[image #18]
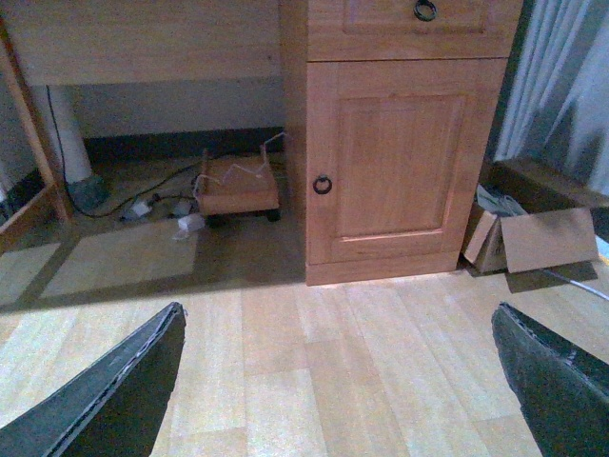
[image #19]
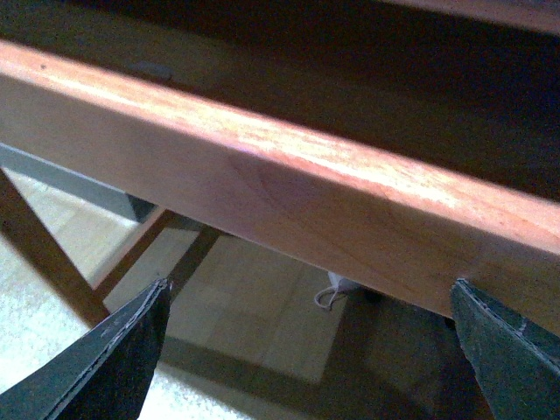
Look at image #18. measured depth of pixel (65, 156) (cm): 129
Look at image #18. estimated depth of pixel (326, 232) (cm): 89
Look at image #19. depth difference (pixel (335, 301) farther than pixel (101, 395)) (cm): 76
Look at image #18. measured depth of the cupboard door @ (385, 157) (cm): 82
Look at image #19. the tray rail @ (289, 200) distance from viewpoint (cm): 10
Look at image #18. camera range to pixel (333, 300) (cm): 93
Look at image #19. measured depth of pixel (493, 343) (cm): 8
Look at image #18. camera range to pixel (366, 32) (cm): 69
